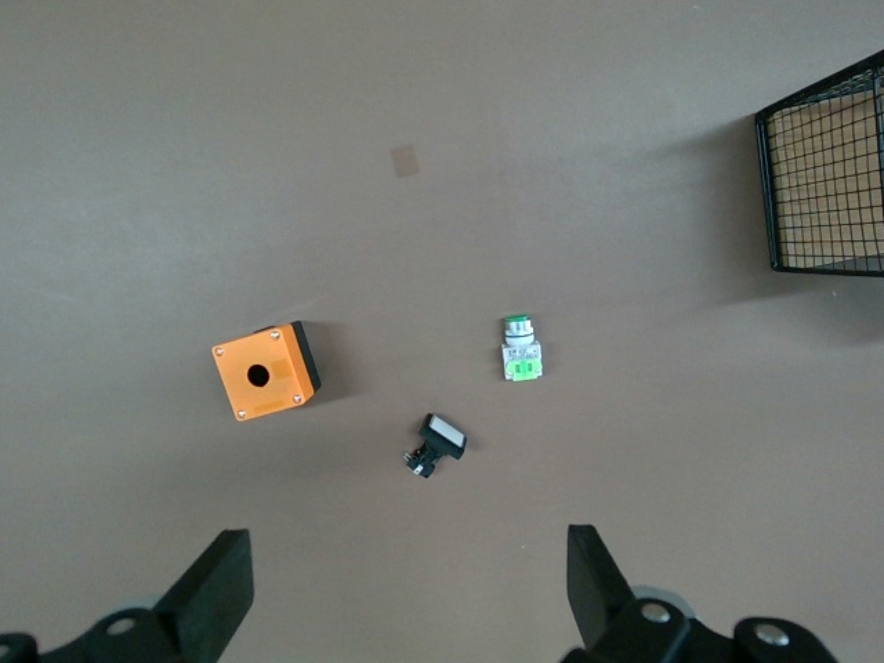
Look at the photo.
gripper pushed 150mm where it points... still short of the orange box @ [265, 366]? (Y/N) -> Y
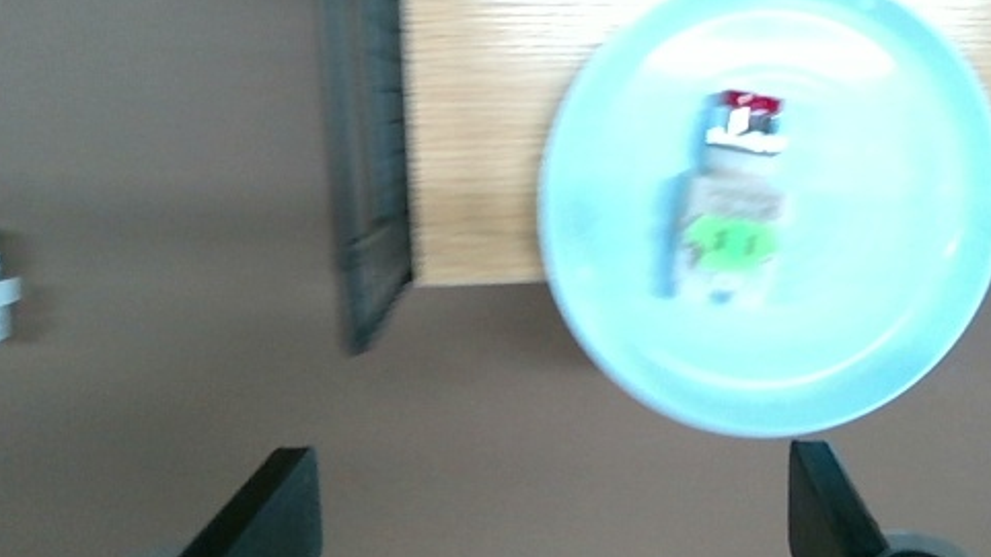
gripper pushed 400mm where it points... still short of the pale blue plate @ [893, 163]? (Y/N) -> N
